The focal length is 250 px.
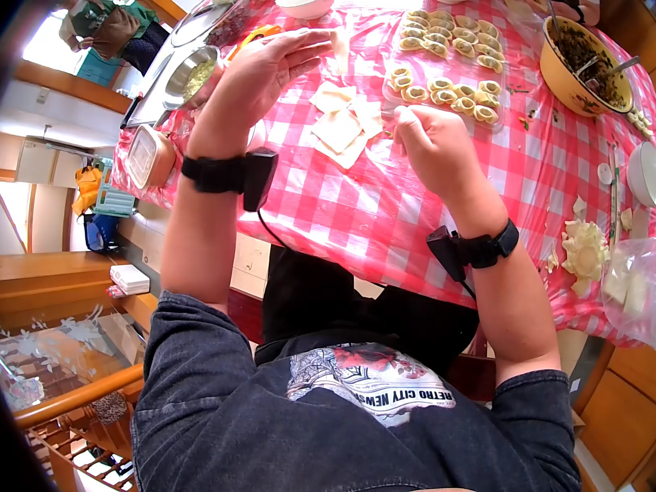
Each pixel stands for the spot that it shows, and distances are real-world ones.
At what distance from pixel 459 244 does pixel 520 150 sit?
19.4 centimetres

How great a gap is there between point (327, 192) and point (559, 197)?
0.37 metres

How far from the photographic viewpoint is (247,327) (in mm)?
705

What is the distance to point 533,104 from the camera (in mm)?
258

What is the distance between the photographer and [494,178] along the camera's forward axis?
11.49 inches

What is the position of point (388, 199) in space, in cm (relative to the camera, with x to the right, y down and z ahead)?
(8.4, -6.5, 33.8)

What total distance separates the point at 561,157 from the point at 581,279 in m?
0.20

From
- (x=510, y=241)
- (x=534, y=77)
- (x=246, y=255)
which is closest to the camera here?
(x=510, y=241)

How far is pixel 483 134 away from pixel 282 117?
32.6 cm

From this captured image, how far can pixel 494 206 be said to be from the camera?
0.22m

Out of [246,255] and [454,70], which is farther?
[246,255]

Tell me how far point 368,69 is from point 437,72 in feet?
0.38

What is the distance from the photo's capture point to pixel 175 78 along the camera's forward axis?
0.40 meters

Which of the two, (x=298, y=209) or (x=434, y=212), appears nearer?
(x=434, y=212)

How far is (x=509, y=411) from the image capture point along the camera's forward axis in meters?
0.19

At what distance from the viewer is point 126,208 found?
150.1 centimetres

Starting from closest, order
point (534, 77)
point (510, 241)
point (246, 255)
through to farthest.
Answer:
1. point (510, 241)
2. point (534, 77)
3. point (246, 255)

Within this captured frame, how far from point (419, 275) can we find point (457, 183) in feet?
0.50

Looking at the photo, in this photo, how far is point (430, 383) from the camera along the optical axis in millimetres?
264

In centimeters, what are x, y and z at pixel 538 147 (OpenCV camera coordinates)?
(31.8, -15.6, 26.4)

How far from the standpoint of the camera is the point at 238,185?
0.26 meters

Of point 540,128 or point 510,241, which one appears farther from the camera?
point 540,128

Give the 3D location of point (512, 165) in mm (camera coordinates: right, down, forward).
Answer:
(266, -120, 281)
